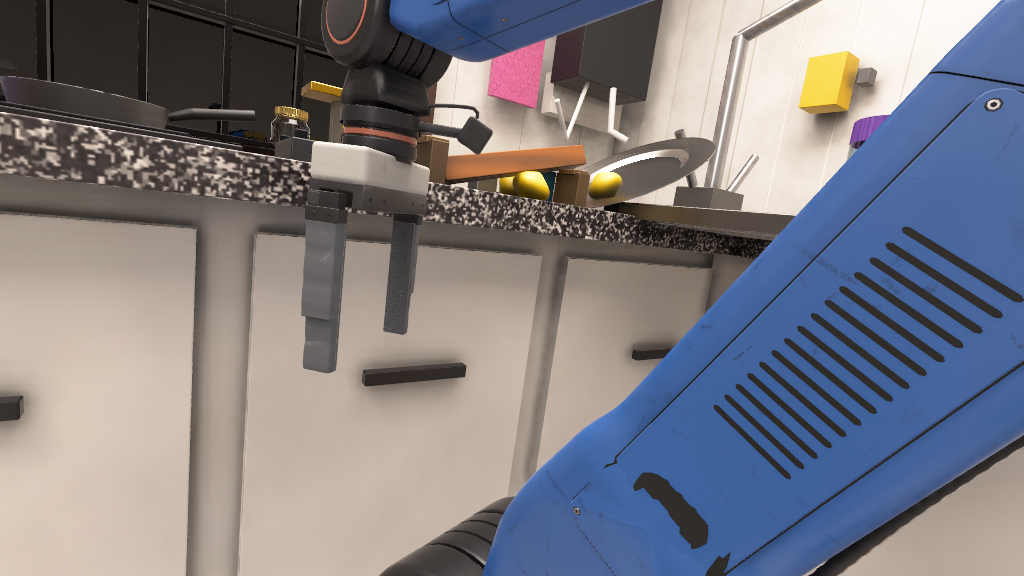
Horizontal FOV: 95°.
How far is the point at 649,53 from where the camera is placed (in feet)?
5.813

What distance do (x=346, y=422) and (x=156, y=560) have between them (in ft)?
0.867

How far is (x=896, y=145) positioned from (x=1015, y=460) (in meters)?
0.862

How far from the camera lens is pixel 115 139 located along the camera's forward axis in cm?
42.4

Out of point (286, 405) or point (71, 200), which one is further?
point (286, 405)

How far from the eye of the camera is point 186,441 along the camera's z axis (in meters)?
0.571

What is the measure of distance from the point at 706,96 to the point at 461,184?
3.151 feet

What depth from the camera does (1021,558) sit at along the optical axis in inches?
27.12

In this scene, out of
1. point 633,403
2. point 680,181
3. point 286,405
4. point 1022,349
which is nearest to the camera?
point 1022,349

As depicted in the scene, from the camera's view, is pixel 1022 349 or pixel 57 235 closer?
pixel 1022 349

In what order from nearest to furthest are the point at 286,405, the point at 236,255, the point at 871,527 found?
the point at 871,527 < the point at 236,255 < the point at 286,405

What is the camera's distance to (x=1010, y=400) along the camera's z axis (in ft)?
0.502

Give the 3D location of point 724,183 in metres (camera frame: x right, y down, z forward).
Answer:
(0.754, -0.371, 1.665)

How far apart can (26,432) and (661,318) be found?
39.41 inches

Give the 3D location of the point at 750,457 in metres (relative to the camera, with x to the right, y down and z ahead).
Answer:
(0.102, 0.072, 0.201)

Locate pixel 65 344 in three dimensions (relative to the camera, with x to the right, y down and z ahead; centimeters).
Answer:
(-46.7, 5.9, 49.1)

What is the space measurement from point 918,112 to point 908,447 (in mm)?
119

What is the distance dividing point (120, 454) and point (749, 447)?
65.5 centimetres

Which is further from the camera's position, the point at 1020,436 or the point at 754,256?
the point at 754,256

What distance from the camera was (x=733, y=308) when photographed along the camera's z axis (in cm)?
20.4

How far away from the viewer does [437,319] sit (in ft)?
2.387

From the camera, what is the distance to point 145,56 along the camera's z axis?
1.118m

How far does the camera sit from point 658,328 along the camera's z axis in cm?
103.6
